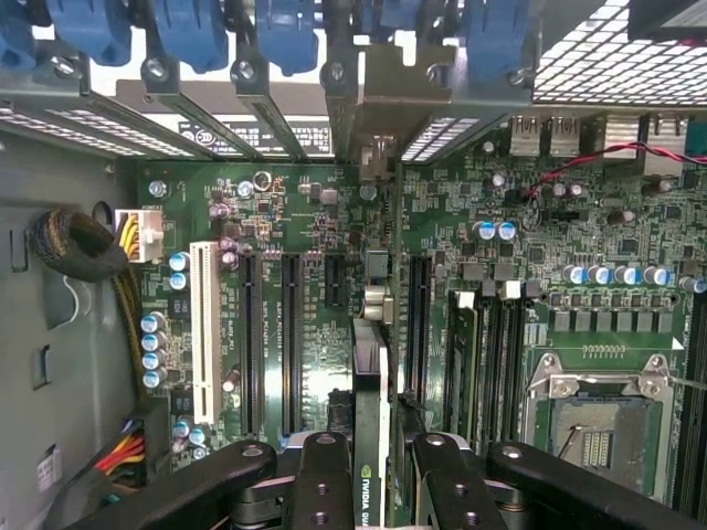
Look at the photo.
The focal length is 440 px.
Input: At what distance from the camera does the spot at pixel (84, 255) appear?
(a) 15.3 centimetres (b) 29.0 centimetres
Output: (a) 15.3 centimetres
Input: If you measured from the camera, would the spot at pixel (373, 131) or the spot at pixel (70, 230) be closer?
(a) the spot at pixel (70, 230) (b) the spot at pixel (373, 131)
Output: (b) the spot at pixel (373, 131)
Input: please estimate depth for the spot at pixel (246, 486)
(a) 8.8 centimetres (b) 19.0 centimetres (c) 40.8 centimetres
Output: (a) 8.8 centimetres
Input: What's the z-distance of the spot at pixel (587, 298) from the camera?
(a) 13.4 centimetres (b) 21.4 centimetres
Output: (b) 21.4 centimetres
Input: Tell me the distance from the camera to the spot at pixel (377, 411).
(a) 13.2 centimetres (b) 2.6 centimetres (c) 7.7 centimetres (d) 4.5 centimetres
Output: (a) 13.2 centimetres
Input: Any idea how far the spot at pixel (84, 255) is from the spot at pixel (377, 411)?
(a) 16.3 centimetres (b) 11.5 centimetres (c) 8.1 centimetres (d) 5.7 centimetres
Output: (b) 11.5 centimetres
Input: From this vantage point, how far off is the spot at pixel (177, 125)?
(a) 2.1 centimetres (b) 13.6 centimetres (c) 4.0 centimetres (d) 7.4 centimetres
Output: (b) 13.6 centimetres
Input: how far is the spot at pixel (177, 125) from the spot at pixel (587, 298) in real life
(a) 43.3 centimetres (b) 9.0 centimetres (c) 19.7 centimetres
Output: (c) 19.7 centimetres
